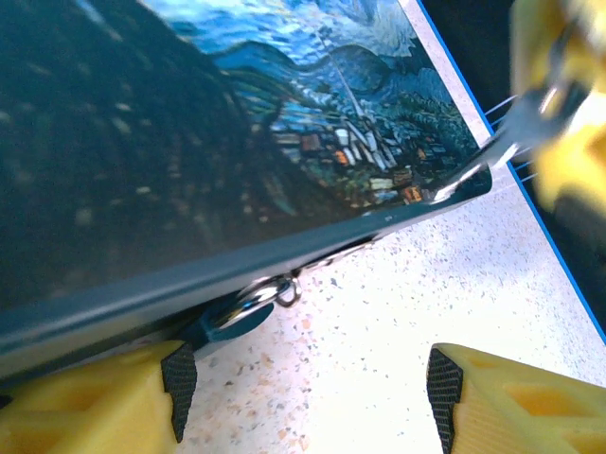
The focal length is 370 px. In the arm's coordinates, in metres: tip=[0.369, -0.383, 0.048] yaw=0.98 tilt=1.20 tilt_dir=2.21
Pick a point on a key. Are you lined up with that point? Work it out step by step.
Key: pixel (502, 137)
Going straight down, the gripper lands at: (234, 383)
Gap right in the image ~ -0.002 m
Gap up in the image ~ 0.031 m
Image right, in the arm's axes = (cos(yaw), sin(yaw)) = (cos(0.98), sin(0.98)) = (0.557, 0.830)
Image up, in the arm's axes = (-sin(yaw), cos(yaw)) = (-0.830, 0.557)
Move = gap right * image right + gap up * image up = -0.002 * (0.557, 0.830) + 0.031 * (-0.830, 0.557) = (-0.027, 0.016) m
Target = tip + move = (0.369, -0.383) + (-0.027, 0.016) = (0.342, -0.367) m
Distance to move = sqrt((-0.027)**2 + 0.016**2) = 0.031 m
Lined up (within 0.02 m)? 0.031 >= 0.02, so no
